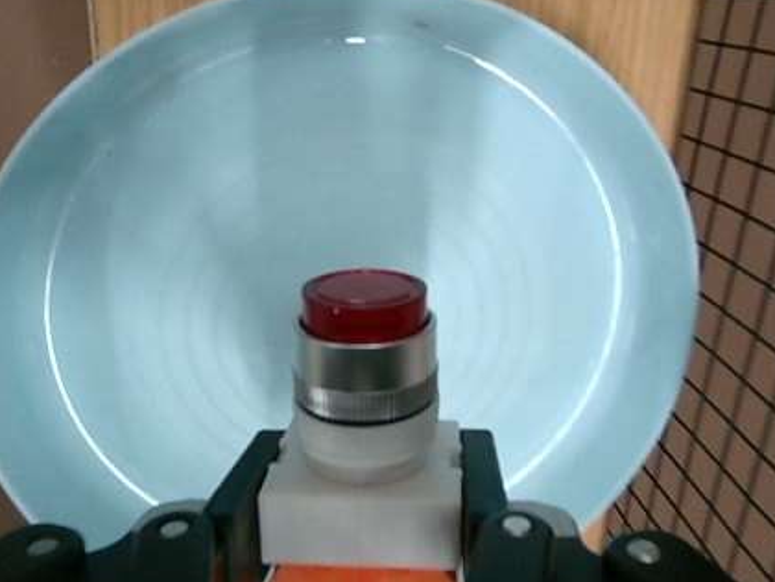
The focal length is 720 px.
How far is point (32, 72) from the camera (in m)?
0.307
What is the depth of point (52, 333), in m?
0.177
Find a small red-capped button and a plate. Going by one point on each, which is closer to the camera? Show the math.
Small red-capped button: at (355, 307), depth ≈ 13.2 cm
Plate: at (296, 132), depth ≈ 17.5 cm
Compare the depths: 13.2 < 17.5
Closer: small red-capped button
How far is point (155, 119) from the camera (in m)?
0.164
